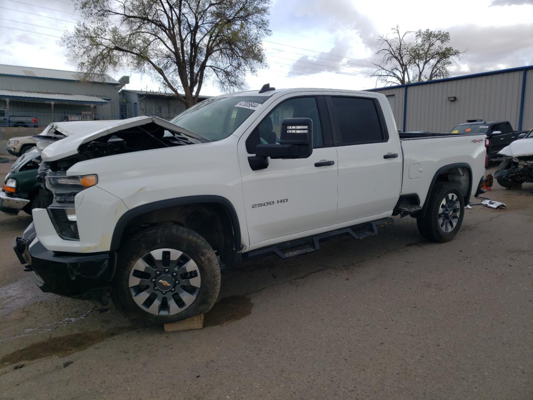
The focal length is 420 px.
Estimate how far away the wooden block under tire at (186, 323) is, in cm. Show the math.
Edges: (164, 331), (204, 320)
True size: about 34.6 cm
Size in pixels = sqrt((204 - 164)^2 + (331 - 320)^2) = 41 px
Depth = focal length * true size / size in pixels = 420 * 34.6 / 41 = 354.4 cm
